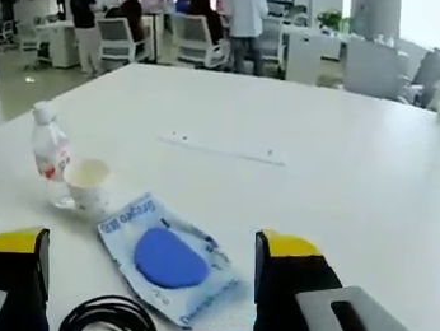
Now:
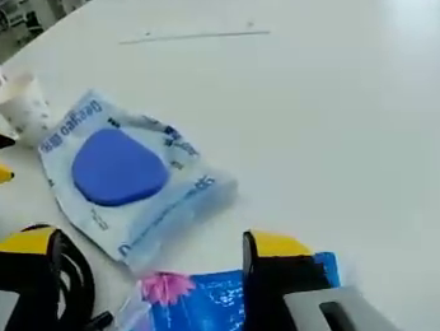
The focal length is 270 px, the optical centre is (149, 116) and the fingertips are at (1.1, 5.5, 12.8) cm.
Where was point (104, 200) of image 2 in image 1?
[163, 283]
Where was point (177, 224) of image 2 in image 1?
[218, 308]
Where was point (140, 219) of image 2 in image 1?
[192, 301]
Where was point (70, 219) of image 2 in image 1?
[139, 295]
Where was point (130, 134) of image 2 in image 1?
[179, 236]
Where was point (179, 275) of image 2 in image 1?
out of view
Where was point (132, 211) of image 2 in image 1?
[185, 294]
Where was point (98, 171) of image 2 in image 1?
[156, 260]
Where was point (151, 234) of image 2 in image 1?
[202, 312]
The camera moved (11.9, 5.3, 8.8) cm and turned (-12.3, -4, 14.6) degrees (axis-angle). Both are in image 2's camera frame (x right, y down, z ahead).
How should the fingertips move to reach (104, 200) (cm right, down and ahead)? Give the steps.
Same point in image 1: (163, 283)
Lens distortion: too large to triangulate
Depth by eye ≈ 21.9 cm
Right of the camera ≈ -3.8 cm
Down from the camera ≈ 7.2 cm
Offset = (right, down, depth) - fingertips = (-3.8, 7.2, 21.9) - (1.1, 5.5, 12.8) = (-4.9, 1.7, 9.1) cm
Between the fingers? no
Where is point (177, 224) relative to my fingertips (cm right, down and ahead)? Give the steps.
Same point in image 1: (218, 308)
Lens distortion: too large to triangulate
Depth by eye ≈ 18.0 cm
Right of the camera ≈ 2.0 cm
Down from the camera ≈ 7.7 cm
Offset = (right, down, depth) - fingertips = (2.0, 7.7, 18.0) - (1.1, 5.5, 12.8) = (0.9, 2.2, 5.2) cm
Between the fingers? no
